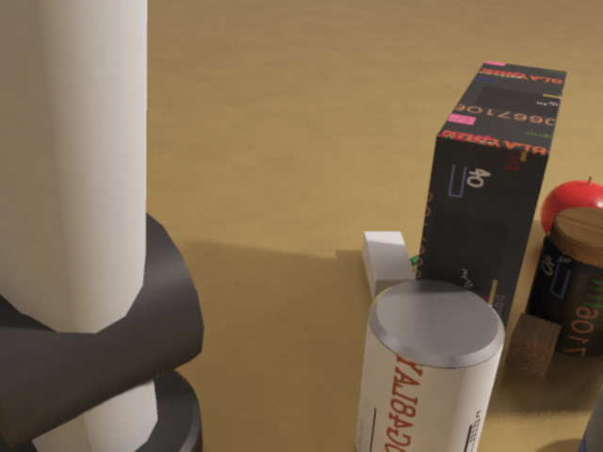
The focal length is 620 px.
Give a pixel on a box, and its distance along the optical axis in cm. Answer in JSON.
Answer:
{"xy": [385, 261], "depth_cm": 54.0}

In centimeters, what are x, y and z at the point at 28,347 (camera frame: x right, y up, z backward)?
(-12.0, -5.3, -27.4)

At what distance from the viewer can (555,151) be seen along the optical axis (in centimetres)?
82.0

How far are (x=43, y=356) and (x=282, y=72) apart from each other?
879mm

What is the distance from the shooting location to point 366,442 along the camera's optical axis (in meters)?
0.37

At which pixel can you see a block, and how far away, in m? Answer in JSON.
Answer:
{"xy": [532, 345], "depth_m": 0.450}

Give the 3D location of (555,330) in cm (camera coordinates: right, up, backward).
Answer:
(18.7, -7.7, -46.0)

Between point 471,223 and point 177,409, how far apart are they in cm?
20.7

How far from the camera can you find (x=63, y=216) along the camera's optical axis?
0.24 m

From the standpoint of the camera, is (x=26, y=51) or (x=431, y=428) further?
(x=431, y=428)

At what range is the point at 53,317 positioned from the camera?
0.28 meters

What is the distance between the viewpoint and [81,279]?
0.27 meters

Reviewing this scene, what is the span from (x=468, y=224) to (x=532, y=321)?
0.15 m

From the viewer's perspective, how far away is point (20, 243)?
24.9 cm

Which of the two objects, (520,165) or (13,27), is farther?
(520,165)

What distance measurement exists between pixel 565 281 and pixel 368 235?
18.2cm

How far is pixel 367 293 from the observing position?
541mm

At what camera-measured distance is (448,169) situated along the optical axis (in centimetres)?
34.6

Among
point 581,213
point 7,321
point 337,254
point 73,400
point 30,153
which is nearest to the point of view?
point 30,153

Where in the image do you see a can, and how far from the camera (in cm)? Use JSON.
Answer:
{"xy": [427, 368], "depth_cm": 31.5}
